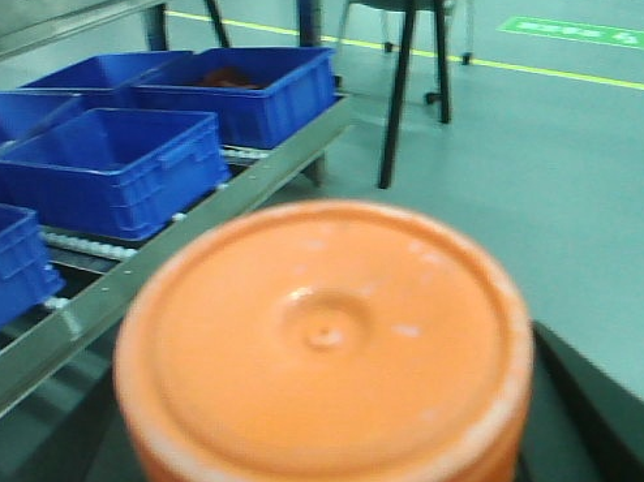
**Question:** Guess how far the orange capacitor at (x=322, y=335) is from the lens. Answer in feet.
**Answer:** 0.3

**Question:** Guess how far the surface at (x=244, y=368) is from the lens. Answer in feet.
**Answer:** 0.3

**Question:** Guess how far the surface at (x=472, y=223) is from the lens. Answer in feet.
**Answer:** 6.3

